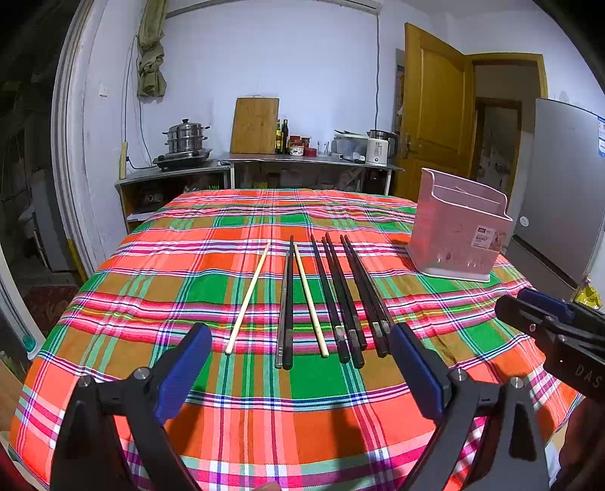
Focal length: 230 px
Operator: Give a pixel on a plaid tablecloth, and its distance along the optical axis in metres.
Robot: [227, 415], 0.13 metres
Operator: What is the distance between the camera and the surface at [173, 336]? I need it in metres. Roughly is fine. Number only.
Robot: 0.18
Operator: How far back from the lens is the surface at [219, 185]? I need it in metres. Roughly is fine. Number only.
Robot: 1.25
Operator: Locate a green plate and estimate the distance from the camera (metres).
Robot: No green plate in this image.
